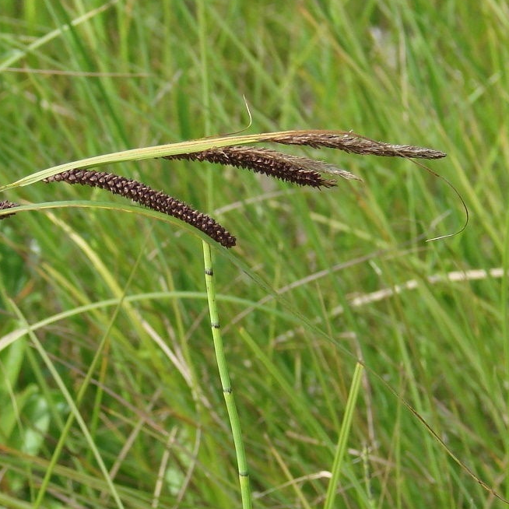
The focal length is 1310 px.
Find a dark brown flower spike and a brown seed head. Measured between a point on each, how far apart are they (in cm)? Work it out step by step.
Dark brown flower spike: at (270, 163), depth ≈ 35.9 cm
Brown seed head: at (352, 145), depth ≈ 33.9 cm
Difference in the image plane ≈ 1.8 cm
Depth difference = 35.9 - 33.9 = 2.0 cm
Total distance = sqrt(difference in the image plane^2 + depth difference^2) = sqrt(1.8^2 + 2.0^2) = 2.7 cm
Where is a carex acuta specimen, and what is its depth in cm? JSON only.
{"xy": [223, 158], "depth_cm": 37.7}
